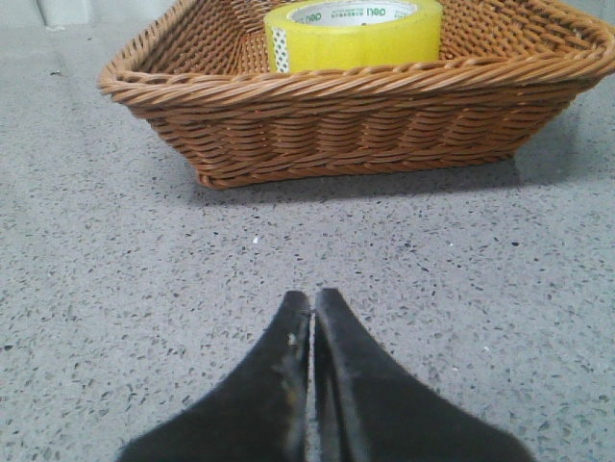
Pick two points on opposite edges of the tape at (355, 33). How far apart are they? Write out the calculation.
True span ≈ 10.3 cm
Edges: (266, 38), (440, 28)
Span in the image = √((440 - 266)² + (38 - 28)²) = 174 px
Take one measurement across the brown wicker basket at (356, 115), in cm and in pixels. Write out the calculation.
True span ≈ 20.0 cm
Edges: (110, 94), (576, 94)
Span in the image = 576 - 110 = 466 px
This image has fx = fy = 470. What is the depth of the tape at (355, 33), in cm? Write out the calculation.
Depth = focal length · true span / span in the image = 470 · 10.3 / 174 = 27.8 cm
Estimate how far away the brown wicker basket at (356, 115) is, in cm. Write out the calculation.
Depth = focal length · true span / span in the image = 470 · 20.0 / 466 = 20.2 cm
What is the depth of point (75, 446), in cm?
14.3
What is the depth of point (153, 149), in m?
0.30
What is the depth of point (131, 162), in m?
0.29
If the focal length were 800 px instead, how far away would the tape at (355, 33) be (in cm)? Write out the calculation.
Depth = focal length · true span / span in the image = 800 · 10.3 / 174 = 47.4 cm
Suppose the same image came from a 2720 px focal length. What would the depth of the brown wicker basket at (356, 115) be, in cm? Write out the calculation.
Depth = focal length · true span / span in the image = 2720 · 20.0 / 466 = 116.7 cm
